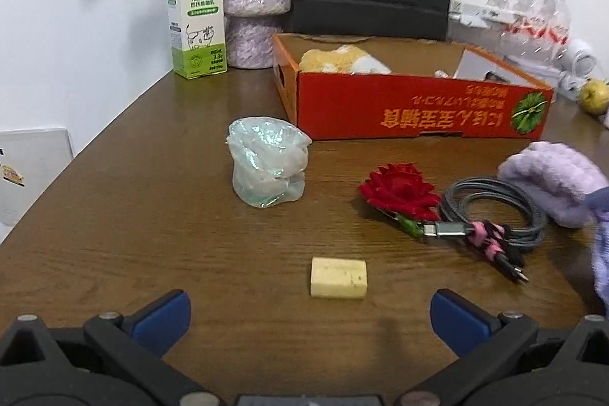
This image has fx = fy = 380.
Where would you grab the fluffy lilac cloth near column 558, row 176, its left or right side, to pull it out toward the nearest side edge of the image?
Right
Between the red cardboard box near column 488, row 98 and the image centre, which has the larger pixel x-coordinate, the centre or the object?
The object
